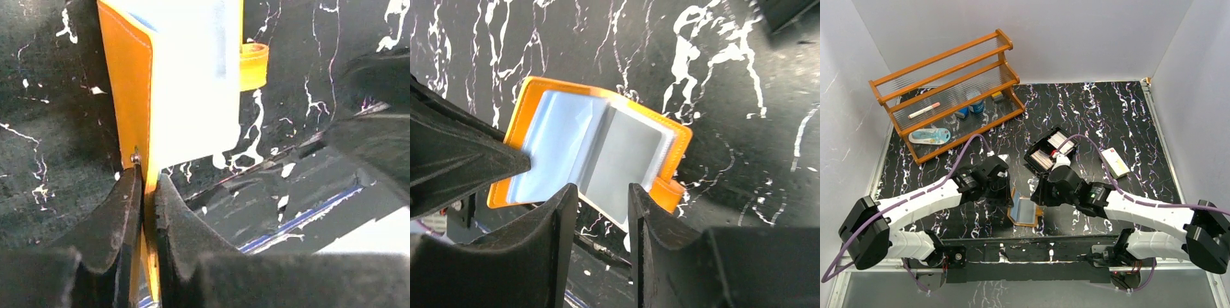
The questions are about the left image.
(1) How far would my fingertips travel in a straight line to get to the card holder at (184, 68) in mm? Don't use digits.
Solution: seventy-one millimetres
